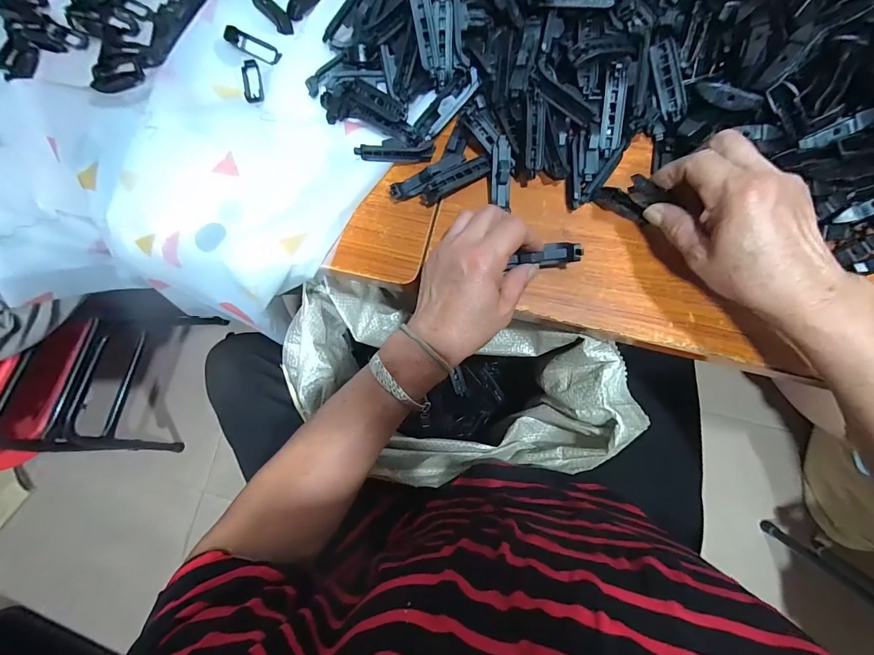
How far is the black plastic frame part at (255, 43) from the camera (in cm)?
38.9
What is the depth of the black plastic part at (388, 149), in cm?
36.1
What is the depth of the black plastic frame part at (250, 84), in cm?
39.2
